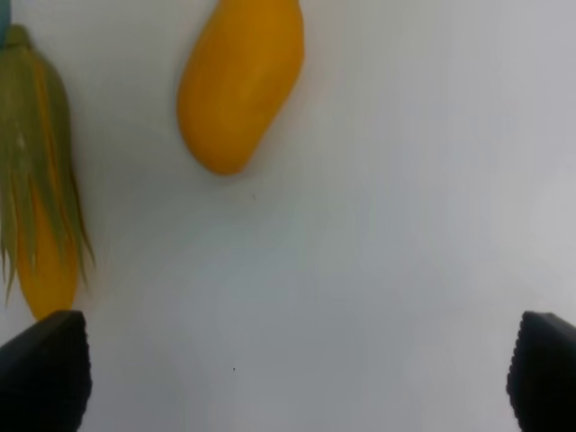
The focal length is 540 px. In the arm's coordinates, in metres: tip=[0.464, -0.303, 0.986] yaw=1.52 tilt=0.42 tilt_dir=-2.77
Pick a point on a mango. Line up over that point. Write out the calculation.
Mango: pixel (241, 76)
Spot straight below the gripper: (360, 258)
Gap right in the image ≈ -0.067 m
Gap up in the image ≈ 0.114 m
Image right, in the arm's axes = (cos(yaw), sin(yaw)) = (cos(1.52), sin(1.52)) = (0.051, 0.999)
Image up, in the arm's axes = (-sin(yaw), cos(yaw)) = (-0.999, 0.051)
Move = gap right × image right + gap up × image up = -0.067 × (0.051, 0.999) + 0.114 × (-0.999, 0.051) = (-0.117, -0.061) m
Goal = tip + move = (0.464, -0.303) + (-0.117, -0.061) = (0.347, -0.364) m
Length of the move = √((-0.117)² + (-0.061)²) = 0.132 m
Lined up before moving (within 0.02 m)? 0.132 ≥ 0.02, so no
